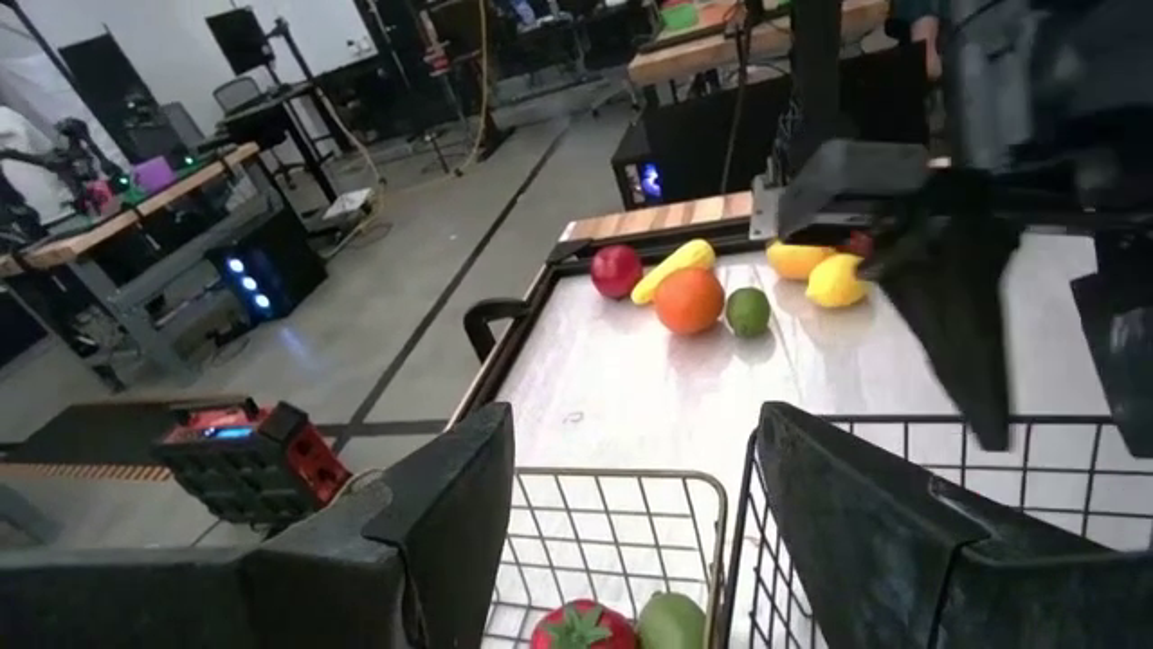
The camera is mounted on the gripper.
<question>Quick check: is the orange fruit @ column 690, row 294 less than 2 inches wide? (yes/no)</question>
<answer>no</answer>
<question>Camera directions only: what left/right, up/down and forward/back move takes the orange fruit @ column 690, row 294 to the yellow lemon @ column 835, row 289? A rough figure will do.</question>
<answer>6 inches right, 0 inches up, 1 inch back</answer>
